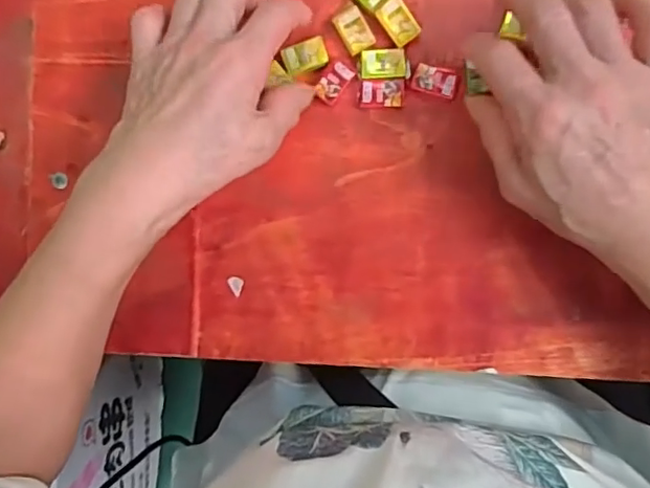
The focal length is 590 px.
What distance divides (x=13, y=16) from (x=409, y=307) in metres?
0.313

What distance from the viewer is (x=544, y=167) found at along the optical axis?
0.903ft

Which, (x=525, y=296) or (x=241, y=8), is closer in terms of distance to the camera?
(x=241, y=8)

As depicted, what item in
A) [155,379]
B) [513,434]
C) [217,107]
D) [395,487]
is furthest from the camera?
[155,379]

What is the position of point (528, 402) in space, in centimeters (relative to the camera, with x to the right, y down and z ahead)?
(12.2, 9.5, 35.5)

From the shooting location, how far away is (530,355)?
13.66 inches

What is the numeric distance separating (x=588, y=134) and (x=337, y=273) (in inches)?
6.27

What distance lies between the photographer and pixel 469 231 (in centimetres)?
34.9

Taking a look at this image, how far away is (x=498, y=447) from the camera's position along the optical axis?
0.304 m

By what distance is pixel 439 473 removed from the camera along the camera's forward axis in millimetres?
267

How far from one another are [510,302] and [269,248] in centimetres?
14.7

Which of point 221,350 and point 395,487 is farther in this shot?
point 221,350

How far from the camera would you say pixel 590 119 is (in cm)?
26.5

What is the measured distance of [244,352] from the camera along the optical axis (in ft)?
1.195

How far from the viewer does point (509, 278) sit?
347 millimetres

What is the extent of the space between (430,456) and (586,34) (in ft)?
0.681

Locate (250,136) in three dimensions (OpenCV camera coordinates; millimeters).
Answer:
(-37, -53, 295)

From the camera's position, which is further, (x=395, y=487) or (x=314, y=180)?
(x=314, y=180)

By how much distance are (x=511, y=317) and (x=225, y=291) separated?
17.2cm

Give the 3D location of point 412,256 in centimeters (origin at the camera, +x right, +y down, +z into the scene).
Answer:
(5.2, 0.7, 35.4)

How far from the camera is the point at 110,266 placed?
28.3cm

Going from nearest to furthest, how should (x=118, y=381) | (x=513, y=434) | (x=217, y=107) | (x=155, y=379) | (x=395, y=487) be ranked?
(x=395, y=487) → (x=217, y=107) → (x=513, y=434) → (x=118, y=381) → (x=155, y=379)

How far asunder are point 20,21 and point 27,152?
84 mm
